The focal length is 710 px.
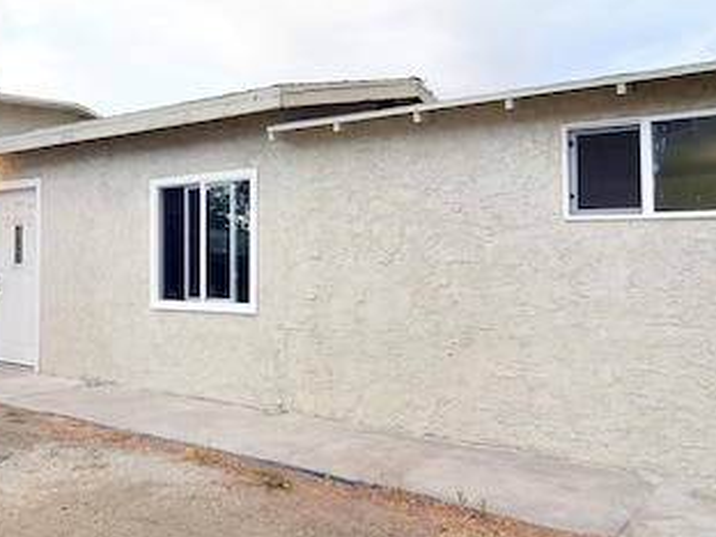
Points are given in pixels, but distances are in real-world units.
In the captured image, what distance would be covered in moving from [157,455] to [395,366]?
7.40 feet

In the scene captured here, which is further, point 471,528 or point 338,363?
point 338,363

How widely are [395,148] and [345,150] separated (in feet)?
1.71

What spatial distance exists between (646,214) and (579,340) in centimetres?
104

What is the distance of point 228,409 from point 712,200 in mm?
4549

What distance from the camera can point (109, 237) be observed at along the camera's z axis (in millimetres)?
8331

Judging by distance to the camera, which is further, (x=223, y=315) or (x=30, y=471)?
(x=223, y=315)

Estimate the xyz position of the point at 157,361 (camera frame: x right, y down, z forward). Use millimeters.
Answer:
(-2337, 1079, 8004)

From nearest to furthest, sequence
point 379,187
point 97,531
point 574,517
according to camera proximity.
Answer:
point 97,531 → point 574,517 → point 379,187

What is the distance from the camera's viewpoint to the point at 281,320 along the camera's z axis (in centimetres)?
718

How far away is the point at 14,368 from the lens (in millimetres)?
9152

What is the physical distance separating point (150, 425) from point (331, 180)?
289 centimetres

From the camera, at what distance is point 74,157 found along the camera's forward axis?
8663 millimetres

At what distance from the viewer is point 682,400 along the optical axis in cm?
551

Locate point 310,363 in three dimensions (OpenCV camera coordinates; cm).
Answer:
(-49, 93, 703)

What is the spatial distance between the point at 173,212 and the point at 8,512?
4.45 m

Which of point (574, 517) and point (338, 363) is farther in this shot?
point (338, 363)

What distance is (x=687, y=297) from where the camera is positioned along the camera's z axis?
18.0 ft

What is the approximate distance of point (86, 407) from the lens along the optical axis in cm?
708

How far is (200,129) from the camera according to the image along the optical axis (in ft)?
25.1

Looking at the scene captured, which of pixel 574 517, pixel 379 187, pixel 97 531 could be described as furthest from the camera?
pixel 379 187

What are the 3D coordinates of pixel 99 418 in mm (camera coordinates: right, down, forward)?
(-2508, 1464, 6611)

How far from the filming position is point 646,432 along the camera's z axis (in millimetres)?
5633
